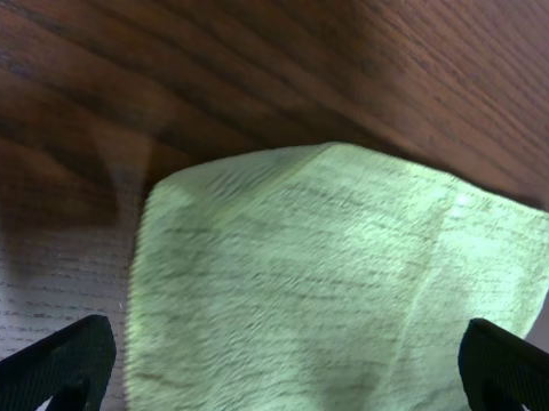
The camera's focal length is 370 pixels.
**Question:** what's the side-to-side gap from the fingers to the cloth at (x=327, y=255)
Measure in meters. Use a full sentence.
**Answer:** The horizontal offset in the image from the tool tip to the cloth at (x=327, y=255) is 0.020 m right.

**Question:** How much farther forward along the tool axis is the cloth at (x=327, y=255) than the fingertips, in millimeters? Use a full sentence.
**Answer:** To be level with the cloth at (x=327, y=255), the gripper must still advance 65 mm.

